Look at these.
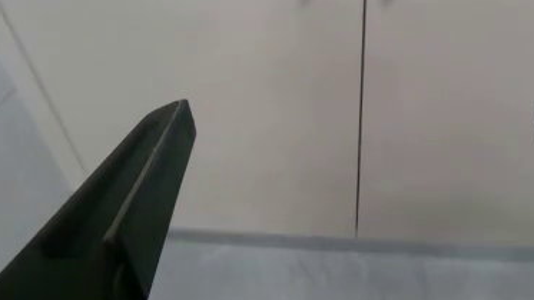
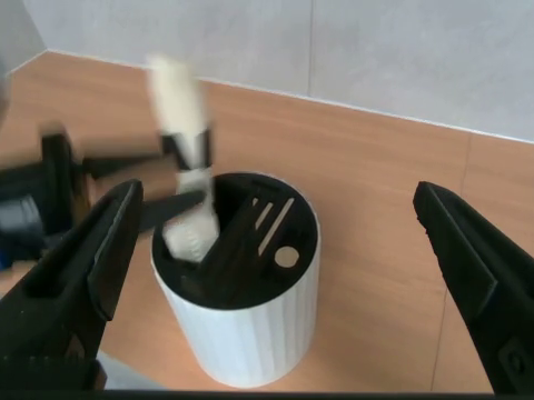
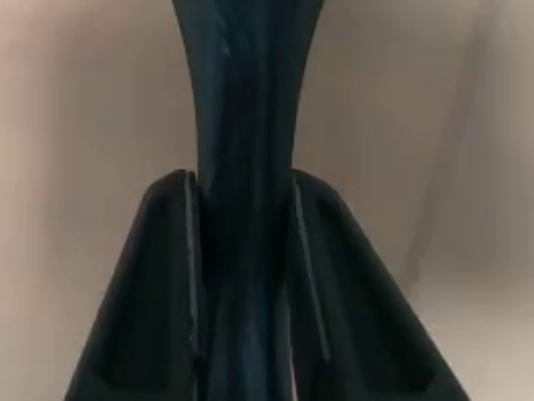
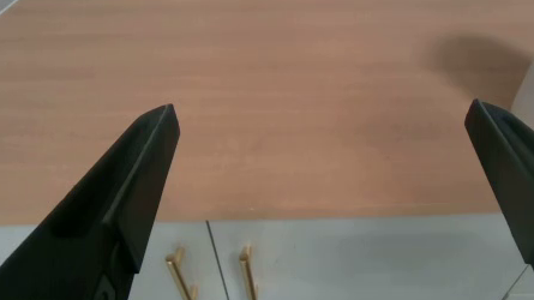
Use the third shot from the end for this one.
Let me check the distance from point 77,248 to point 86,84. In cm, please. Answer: 97.5
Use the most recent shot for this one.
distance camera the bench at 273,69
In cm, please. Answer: 55.0
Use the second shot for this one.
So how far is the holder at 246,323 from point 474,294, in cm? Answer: 22.9
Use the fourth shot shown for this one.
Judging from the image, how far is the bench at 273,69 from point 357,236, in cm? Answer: 26.7
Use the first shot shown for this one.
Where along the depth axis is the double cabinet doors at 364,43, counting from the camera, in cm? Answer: 48.2
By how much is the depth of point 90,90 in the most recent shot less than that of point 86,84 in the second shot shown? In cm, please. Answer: 38.5
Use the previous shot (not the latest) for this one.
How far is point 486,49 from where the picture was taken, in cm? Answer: 17.5
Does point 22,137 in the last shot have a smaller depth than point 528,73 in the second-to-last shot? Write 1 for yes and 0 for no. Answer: 0
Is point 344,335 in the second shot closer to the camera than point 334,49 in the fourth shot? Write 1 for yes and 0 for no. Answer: 1
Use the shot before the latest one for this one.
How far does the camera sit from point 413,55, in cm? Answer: 17.5
